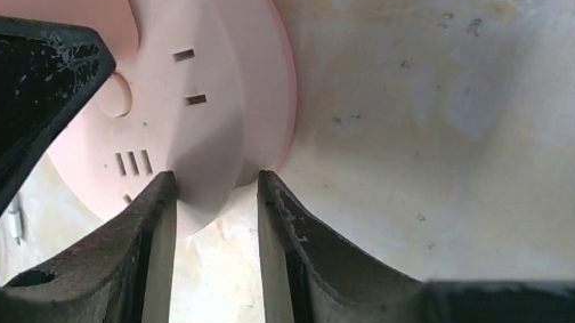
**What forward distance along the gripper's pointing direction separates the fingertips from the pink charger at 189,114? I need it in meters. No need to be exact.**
The pink charger at 189,114: 0.01 m.

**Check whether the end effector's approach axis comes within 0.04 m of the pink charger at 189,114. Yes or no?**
Yes.

